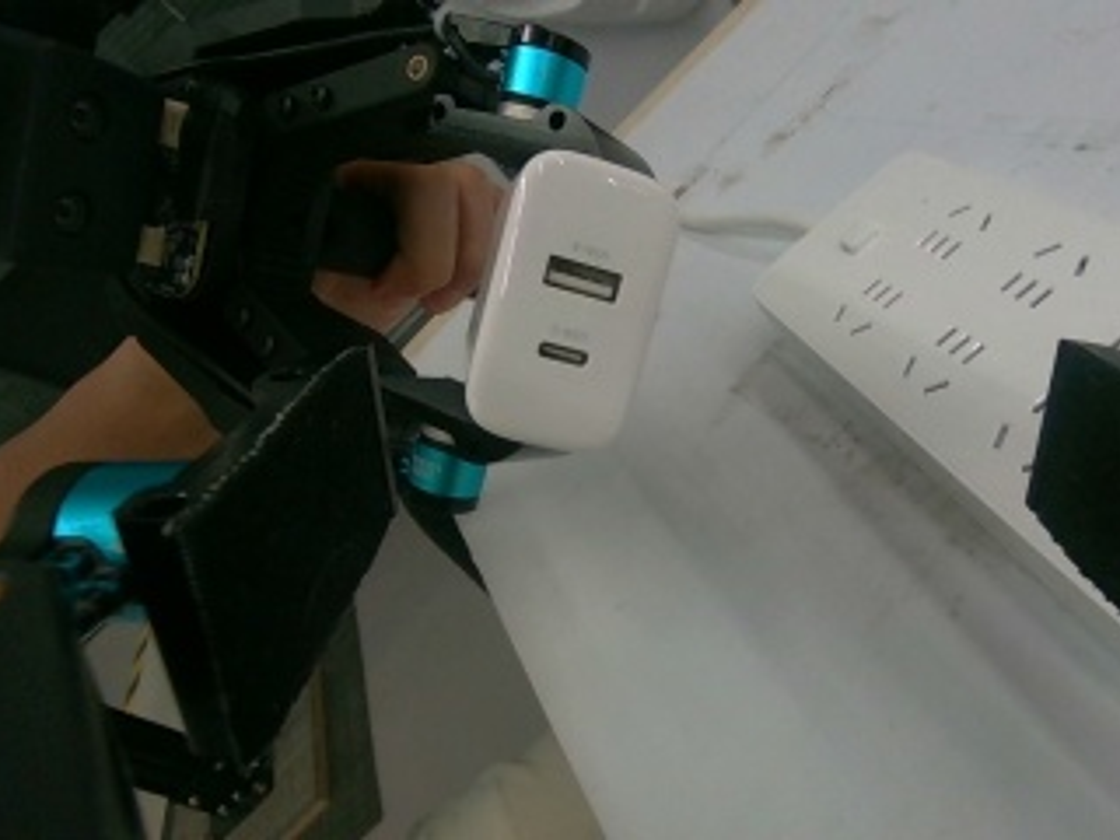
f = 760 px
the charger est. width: 2.8 cm
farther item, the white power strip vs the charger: the white power strip
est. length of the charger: 4.6 cm
